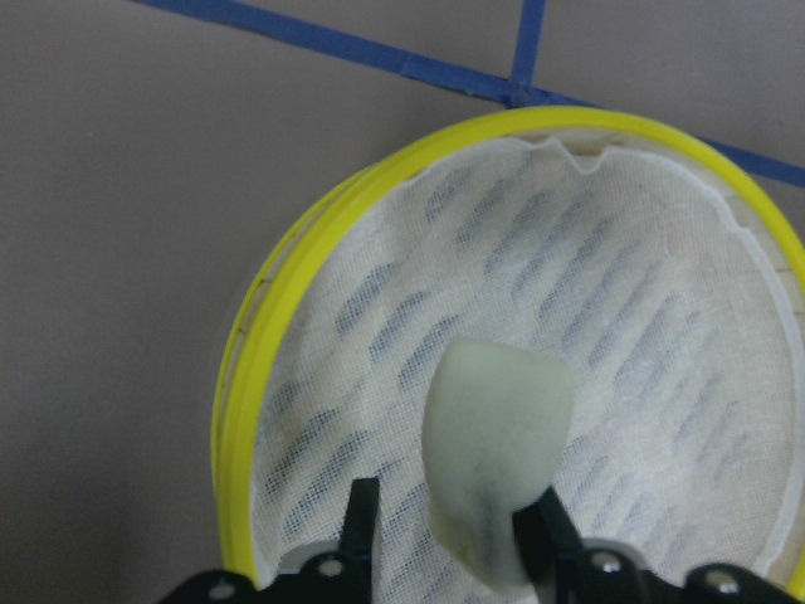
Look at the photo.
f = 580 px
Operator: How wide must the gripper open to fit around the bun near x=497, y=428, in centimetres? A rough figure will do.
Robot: It's about 4 centimetres across.
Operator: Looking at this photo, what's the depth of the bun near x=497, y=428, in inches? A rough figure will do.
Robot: 6 inches, roughly.
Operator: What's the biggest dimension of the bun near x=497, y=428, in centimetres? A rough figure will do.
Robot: around 6 centimetres
